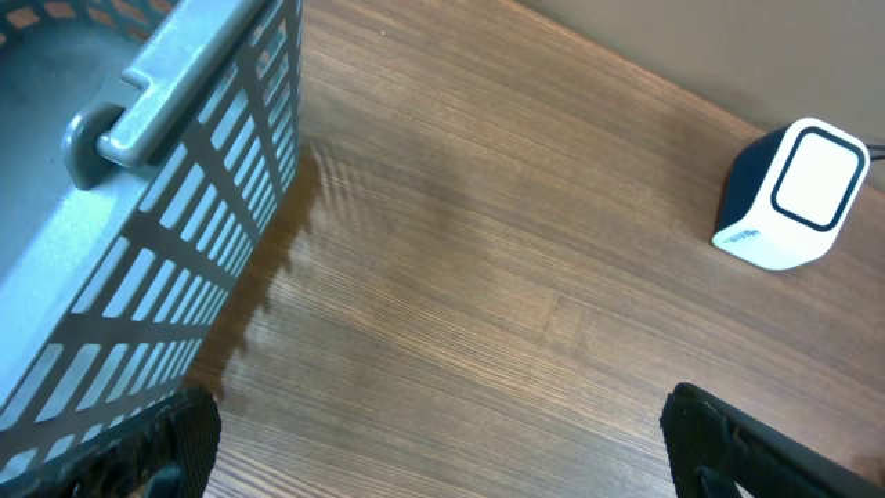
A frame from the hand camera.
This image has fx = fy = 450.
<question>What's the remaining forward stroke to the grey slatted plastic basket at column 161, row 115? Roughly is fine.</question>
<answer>4 centimeters</answer>
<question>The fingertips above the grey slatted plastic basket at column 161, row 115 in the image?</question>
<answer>no</answer>
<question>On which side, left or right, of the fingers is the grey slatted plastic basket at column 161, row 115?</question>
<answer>left</answer>
